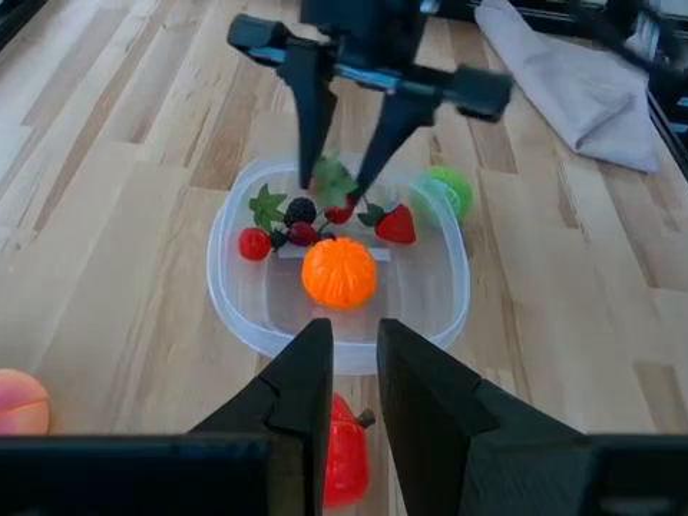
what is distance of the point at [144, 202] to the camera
As far as I can tell, the point at [144, 202] is 37.3 cm from the camera.

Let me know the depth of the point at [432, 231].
In this image, the depth of the point at [432, 231] is roughly 37.5 cm.

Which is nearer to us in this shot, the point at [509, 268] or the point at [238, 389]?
From the camera's viewpoint, the closer of the point at [509, 268] and the point at [238, 389] is the point at [238, 389].

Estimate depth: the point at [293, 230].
The distance between the lens and the point at [293, 230] is 35.0 cm.

